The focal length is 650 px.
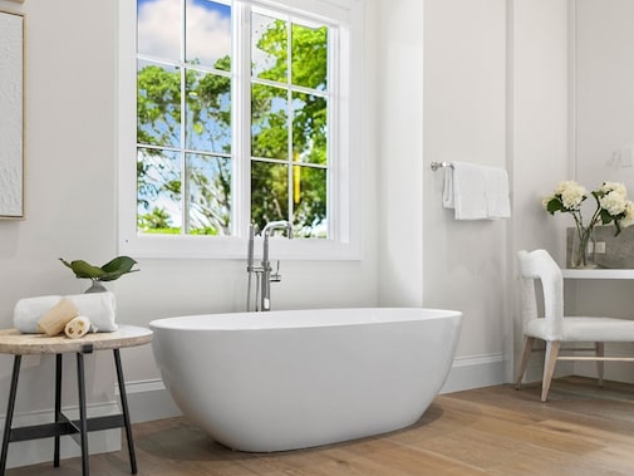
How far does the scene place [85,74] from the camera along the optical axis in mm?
2538

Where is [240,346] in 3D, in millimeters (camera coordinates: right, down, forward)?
(-277, 391, 2340)

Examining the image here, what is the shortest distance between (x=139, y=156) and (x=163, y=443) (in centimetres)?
144

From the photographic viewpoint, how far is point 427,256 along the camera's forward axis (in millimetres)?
3696

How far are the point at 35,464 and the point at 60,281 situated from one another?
0.67m

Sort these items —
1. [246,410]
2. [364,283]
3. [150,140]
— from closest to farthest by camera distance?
1. [246,410]
2. [150,140]
3. [364,283]

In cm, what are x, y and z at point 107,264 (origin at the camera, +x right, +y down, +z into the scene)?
(-79, 10, 244)

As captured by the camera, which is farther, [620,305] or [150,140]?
[620,305]

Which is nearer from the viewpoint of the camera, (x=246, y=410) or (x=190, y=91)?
(x=246, y=410)

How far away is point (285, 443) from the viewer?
8.25ft

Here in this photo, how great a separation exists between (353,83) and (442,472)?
2396 mm

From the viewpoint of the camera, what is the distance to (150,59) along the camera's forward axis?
10.6 feet

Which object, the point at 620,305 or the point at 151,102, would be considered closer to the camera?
the point at 151,102

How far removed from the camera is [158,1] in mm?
3348

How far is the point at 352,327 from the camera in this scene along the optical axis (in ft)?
8.49

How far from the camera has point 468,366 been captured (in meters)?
3.85

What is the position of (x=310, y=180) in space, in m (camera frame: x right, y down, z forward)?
(-0.04, -0.36, 4.06)

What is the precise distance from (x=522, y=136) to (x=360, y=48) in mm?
1173

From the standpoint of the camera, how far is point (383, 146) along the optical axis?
397 cm

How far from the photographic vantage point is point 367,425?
272 cm

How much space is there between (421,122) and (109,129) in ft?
5.96

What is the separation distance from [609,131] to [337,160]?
71.5 inches

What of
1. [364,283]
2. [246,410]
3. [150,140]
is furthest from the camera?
[364,283]
